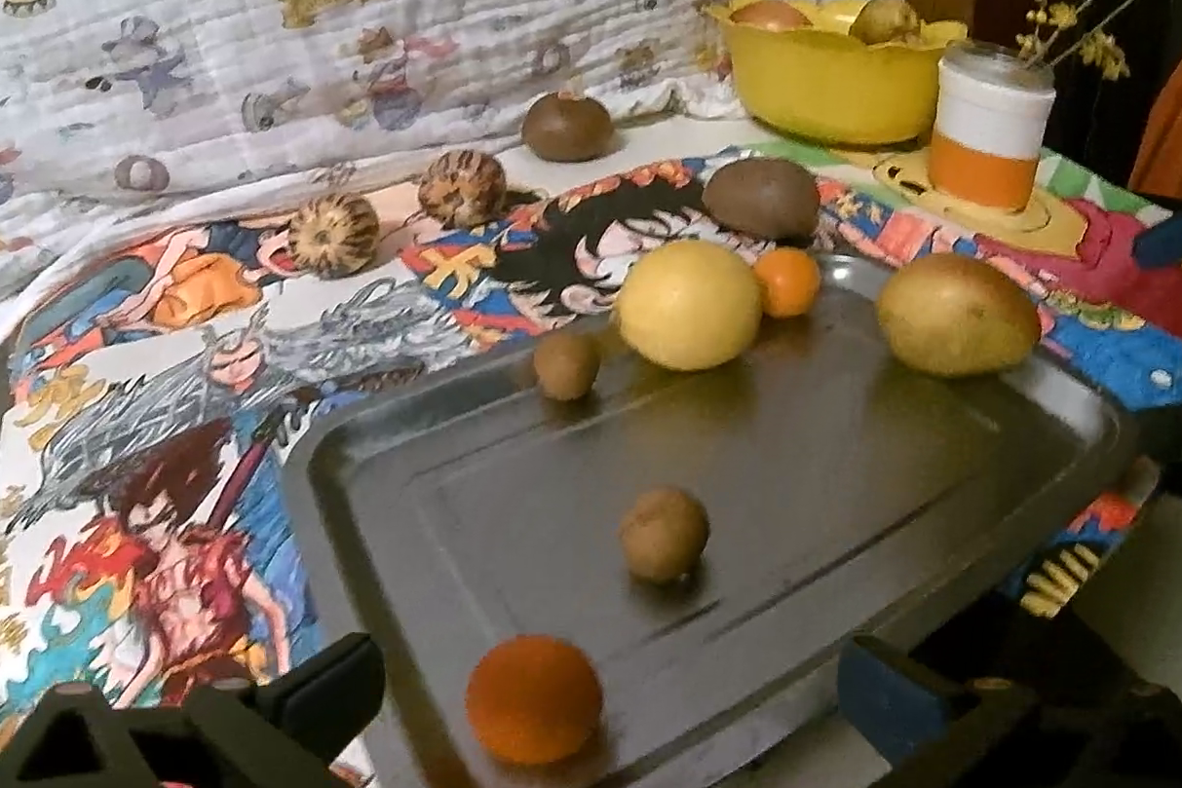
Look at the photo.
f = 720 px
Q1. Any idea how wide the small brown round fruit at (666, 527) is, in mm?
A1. I'd estimate 26 mm.

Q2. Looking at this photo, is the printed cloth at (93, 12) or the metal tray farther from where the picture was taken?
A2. I'd go with the printed cloth.

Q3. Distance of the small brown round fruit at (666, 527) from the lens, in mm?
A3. The depth is 214 mm.

